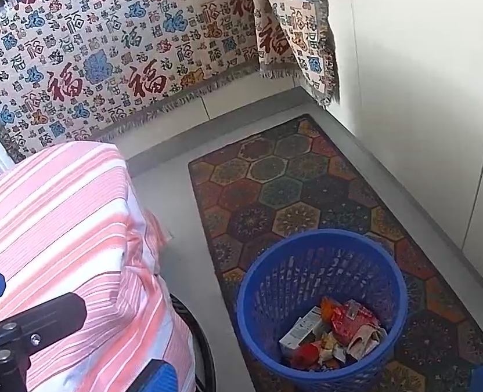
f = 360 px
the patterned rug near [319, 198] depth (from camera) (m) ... 0.973
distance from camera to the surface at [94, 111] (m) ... 1.088
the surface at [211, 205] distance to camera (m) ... 1.091
